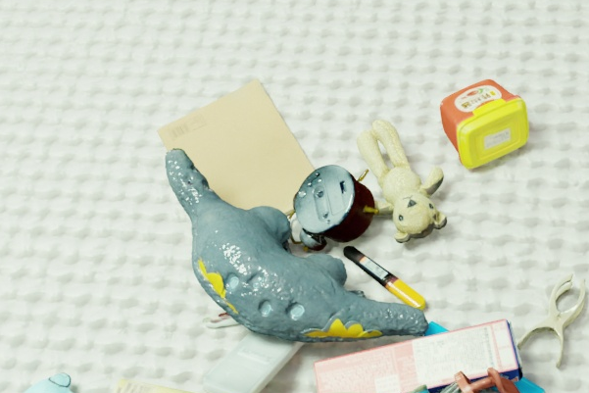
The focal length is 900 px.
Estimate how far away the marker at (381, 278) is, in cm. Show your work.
Opposite edges: (344, 248), (425, 308)
Real span across the view ≈ 11.5 cm
Apparent span = √((425 − 344)² + (308 − 248)²) = 101 px
Depth = focal length × real span / apparent span = 900 × 11.5 / 101 = 102.5 cm
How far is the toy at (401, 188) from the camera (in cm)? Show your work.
Opposite edges: (379, 119), (426, 235)
Real span across the view ≈ 14.6 cm
Apparent span = √((426 − 379)² + (235 − 119)²) = 125 px
Depth = focal length × real span / apparent span = 900 × 14.6 / 125 = 105.1 cm
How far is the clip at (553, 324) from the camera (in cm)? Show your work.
Opposite edges: (571, 275), (557, 368)
Real span across the view ≈ 10.1 cm
Apparent span = √((571 − 557)² + (368 − 275)²) = 94 px
Depth = focal length × real span / apparent span = 900 × 10.1 / 94 = 96.7 cm
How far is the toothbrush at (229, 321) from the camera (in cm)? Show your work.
Opposite edges: (203, 323), (366, 296)
Real span across the view ≈ 18.5 cm
Apparent span = √((366 − 203)² + (323 − 296)²) = 165 px
Depth = focal length × real span / apparent span = 900 × 18.5 / 165 = 100.9 cm
